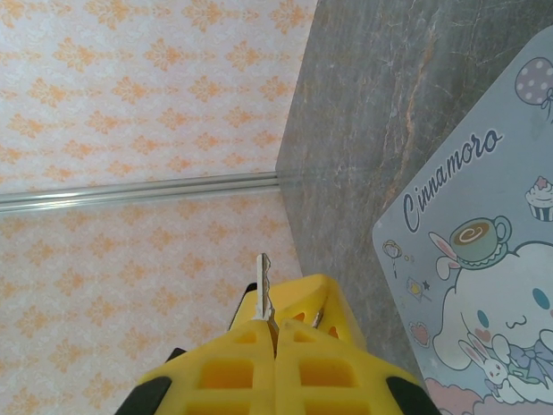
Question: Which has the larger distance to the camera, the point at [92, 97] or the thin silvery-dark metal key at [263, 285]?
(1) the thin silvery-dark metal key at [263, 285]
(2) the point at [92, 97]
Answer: (2) the point at [92, 97]

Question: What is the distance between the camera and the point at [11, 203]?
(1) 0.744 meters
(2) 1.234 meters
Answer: (1) 0.744 meters

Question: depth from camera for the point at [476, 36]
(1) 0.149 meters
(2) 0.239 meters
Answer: (2) 0.239 meters

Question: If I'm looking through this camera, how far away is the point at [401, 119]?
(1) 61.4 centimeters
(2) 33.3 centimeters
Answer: (2) 33.3 centimeters

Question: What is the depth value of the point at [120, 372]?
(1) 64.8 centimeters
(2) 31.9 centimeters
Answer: (1) 64.8 centimeters

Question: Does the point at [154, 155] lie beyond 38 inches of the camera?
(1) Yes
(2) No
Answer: (2) No

